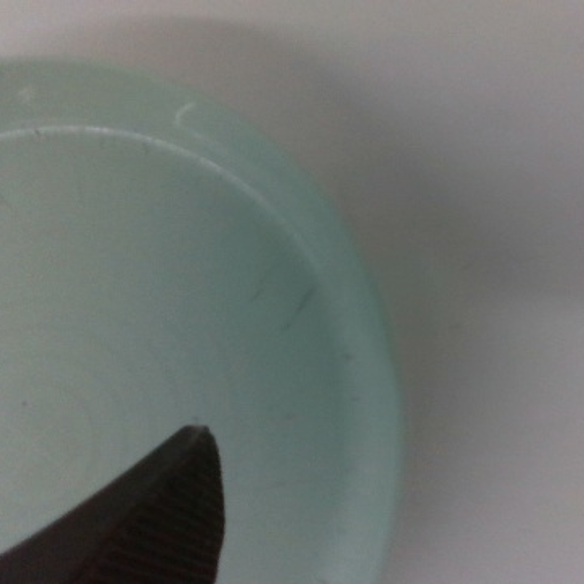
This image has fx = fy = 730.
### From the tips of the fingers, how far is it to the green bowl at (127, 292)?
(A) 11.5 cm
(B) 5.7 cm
A

